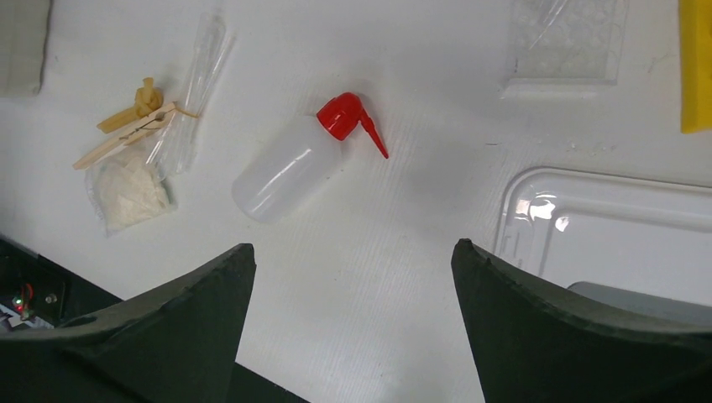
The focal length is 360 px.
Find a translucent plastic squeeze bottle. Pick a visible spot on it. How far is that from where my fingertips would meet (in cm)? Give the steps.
Where the fingertips would meet: at (353, 248), depth ≈ 14.9 cm
Translucent plastic squeeze bottle: at (297, 161), depth ≈ 32.5 cm
Ahead = object depth − fingertip depth = 32.5 − 14.9 = 17.6 cm
Right of the fingertips ≈ -5.2 cm
Down from the fingertips ≈ -5.7 cm
Total distance = √(ahead² + right² + down²) = √(17.6² + (-5.2)² + (-5.7)²) = 19.2 cm
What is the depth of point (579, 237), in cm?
30.7
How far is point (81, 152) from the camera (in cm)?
45.9
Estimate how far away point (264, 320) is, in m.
0.42
